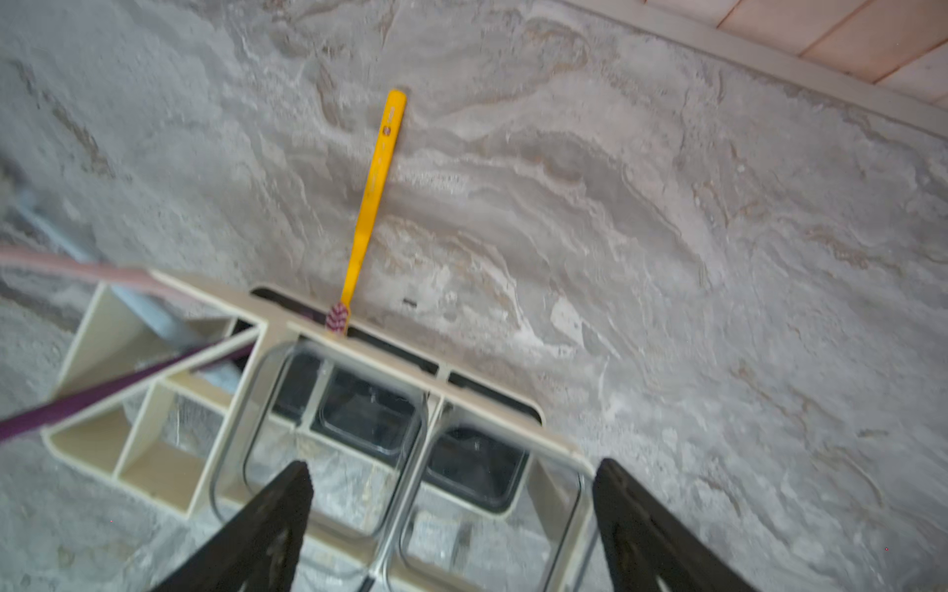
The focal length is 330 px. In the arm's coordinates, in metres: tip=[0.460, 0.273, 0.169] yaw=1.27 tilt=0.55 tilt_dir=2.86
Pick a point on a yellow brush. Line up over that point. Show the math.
Yellow brush: pixel (337, 319)
Spot straight below the gripper: (458, 428)
Error right in the picture ≈ -0.083 m
Error up in the picture ≈ 0.043 m
Picture right, in the arm's axes = (cos(yaw), sin(yaw)) = (cos(1.27), sin(1.27)) = (0.296, 0.955)
Picture up, in the arm's axes = (-sin(yaw), cos(yaw)) = (-0.955, 0.296)
Move = error right × picture right + error up × picture up = -0.083 × (0.296, 0.955) + 0.043 × (-0.955, 0.296) = (-0.066, -0.067) m
Goal = tip + move = (0.460, 0.273) + (-0.066, -0.067) = (0.394, 0.206) m
Length of the move = √((-0.066)² + (-0.067)²) = 0.094 m
Lined up already (within 0.02 m)? 0.094 ≥ 0.02, so no
